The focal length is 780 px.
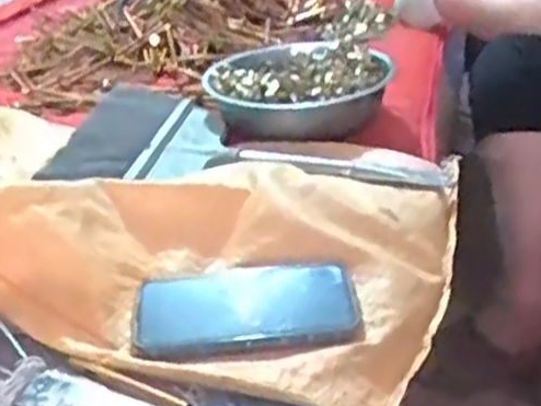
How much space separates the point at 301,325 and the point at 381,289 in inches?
3.10

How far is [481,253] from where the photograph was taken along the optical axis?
3.490 feet

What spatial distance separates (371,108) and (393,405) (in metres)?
0.406

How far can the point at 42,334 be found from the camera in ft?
1.849

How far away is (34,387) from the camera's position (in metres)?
0.461

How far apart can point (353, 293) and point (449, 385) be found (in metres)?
0.633

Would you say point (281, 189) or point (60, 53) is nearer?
point (281, 189)

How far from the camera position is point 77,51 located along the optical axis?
3.734 feet

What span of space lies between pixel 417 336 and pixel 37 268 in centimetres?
28.5

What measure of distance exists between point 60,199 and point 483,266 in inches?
26.23

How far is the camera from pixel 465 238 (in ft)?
3.490

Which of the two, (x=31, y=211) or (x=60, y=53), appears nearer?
(x=31, y=211)

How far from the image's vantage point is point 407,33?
118.0 cm

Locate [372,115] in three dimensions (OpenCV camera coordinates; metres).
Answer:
(0.112, -0.095, 0.844)

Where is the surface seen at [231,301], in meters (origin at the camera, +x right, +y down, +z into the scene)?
(-0.028, 0.071, 0.563)

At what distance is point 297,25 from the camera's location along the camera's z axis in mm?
1180

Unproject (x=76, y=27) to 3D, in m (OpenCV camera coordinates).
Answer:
(-0.297, -0.268, 1.184)

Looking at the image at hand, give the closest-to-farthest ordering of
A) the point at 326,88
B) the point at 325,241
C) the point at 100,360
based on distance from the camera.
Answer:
1. the point at 100,360
2. the point at 325,241
3. the point at 326,88

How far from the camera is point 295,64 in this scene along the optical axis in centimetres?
92.0

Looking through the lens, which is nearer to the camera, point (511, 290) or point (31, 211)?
point (31, 211)

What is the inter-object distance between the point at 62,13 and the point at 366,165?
0.890 meters

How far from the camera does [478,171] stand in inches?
39.37

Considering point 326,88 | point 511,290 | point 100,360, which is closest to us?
point 100,360
